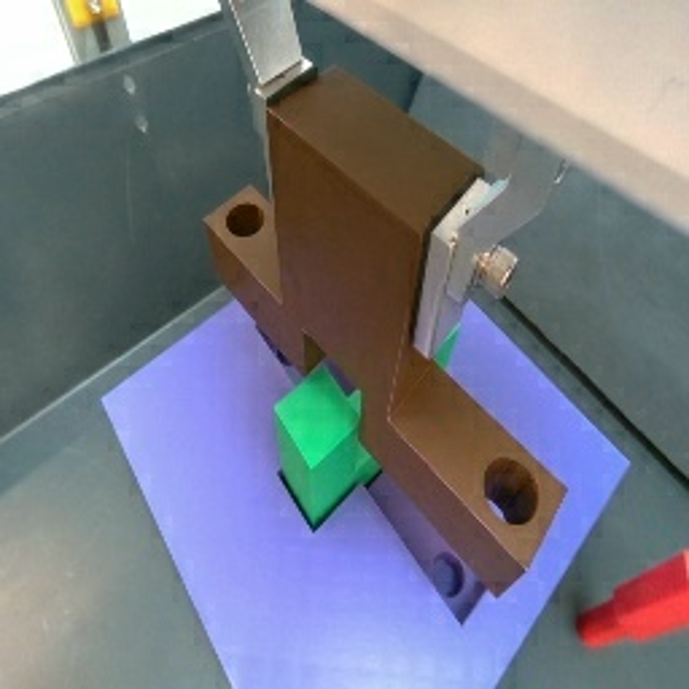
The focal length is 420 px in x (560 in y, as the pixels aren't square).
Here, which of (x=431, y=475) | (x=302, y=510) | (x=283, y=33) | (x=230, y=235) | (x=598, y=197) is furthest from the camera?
(x=598, y=197)

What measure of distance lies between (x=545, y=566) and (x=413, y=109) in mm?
336

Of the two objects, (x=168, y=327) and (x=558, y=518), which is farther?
(x=168, y=327)

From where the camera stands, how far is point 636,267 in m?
0.314

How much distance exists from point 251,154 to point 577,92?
0.312m

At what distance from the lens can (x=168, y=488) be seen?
23.2cm

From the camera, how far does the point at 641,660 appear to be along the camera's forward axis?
0.833 feet

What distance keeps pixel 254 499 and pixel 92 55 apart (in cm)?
26.0

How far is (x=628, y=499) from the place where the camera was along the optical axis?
11.79 inches

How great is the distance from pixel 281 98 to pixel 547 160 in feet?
0.271

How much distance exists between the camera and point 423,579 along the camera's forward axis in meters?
0.217

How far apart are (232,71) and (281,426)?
21.8 cm

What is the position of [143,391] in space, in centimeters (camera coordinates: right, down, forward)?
(-11.9, 2.2, 25.9)

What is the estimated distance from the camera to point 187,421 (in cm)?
25.1

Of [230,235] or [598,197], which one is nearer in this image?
[230,235]

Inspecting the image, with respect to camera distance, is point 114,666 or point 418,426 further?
point 114,666

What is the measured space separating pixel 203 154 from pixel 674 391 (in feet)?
1.226

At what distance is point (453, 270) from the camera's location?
0.110 meters

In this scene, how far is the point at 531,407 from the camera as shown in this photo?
0.875ft

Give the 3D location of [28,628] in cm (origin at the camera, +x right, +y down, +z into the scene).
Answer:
(-18.1, 12.6, 24.5)

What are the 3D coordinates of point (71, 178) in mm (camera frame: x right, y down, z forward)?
(-172, -80, 269)

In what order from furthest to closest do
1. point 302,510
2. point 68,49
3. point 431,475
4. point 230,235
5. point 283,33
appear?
1. point 68,49
2. point 302,510
3. point 230,235
4. point 431,475
5. point 283,33

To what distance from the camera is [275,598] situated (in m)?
0.210
